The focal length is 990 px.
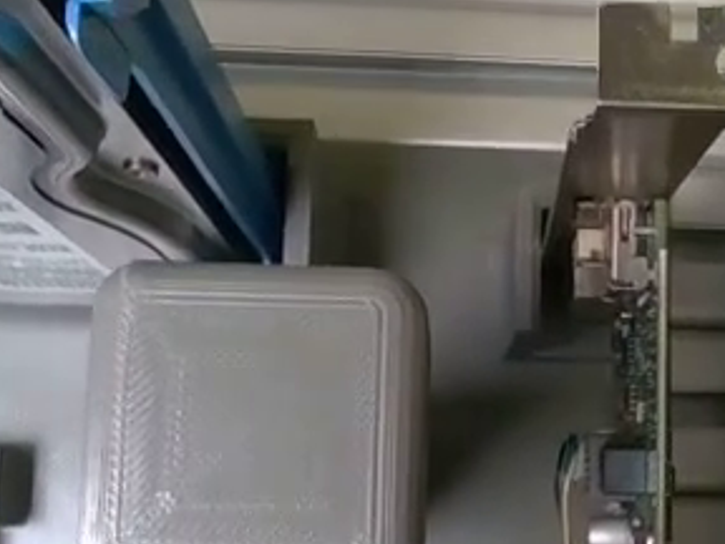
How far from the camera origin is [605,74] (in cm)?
11.1

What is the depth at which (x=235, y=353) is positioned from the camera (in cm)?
8.6

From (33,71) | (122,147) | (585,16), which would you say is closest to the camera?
(33,71)

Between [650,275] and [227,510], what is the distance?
0.280 ft

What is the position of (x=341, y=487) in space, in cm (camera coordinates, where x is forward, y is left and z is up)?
(8.3, 0.2, -1.8)

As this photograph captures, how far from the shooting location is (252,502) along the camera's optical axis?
8.4 centimetres

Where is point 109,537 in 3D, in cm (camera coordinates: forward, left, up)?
(8.5, 2.1, -2.2)

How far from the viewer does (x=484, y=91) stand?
24.6cm

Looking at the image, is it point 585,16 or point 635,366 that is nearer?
point 635,366

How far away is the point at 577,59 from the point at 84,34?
162 mm

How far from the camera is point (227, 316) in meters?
0.087

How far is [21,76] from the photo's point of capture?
0.372 ft

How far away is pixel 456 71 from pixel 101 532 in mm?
182

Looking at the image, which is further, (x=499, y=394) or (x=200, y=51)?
(x=499, y=394)

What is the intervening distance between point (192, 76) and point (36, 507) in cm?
12.4

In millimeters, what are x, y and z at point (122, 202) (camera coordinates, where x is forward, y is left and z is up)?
(154, 34, 10)

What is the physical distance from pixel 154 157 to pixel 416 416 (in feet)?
0.238

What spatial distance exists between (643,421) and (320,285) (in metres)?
0.082

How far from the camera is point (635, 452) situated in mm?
145

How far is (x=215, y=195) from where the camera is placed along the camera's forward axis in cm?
16.6

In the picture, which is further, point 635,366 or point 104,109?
point 635,366

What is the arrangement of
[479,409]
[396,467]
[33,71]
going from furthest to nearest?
[479,409] → [33,71] → [396,467]

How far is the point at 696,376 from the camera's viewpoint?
0.224 meters
